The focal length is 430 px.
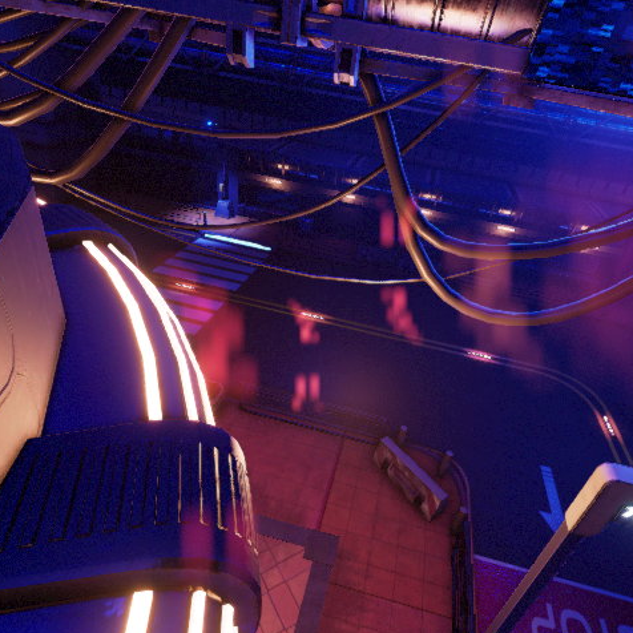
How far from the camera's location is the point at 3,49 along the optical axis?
6560 millimetres

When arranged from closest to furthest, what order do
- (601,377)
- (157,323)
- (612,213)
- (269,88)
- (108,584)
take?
1. (108,584)
2. (157,323)
3. (601,377)
4. (612,213)
5. (269,88)

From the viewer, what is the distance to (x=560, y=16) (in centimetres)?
327

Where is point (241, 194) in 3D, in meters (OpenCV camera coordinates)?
(-5.06, -8.37, 29.81)

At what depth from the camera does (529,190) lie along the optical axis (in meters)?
22.8

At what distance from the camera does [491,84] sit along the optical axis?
502 centimetres

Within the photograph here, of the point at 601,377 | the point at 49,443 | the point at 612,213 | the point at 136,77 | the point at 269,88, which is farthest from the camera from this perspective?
the point at 136,77

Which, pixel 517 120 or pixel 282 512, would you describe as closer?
pixel 282 512

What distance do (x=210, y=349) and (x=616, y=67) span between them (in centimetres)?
1603

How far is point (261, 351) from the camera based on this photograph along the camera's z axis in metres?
17.7

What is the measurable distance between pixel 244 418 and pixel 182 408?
13.0 m

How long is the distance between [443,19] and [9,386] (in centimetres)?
479

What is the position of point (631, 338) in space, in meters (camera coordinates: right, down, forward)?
(17.21, 1.20, 22.05)

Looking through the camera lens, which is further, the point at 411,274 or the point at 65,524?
the point at 411,274

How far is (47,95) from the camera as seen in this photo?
19.0ft

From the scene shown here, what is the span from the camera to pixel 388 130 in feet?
16.0

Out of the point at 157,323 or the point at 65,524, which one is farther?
the point at 157,323

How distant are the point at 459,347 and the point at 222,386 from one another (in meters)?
11.1

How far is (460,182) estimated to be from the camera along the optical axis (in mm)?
22311

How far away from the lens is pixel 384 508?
39.0 ft

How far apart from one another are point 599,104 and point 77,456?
582 cm

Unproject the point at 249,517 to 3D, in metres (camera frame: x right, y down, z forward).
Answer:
(-0.22, 0.68, 1.46)

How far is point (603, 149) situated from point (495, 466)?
833 inches
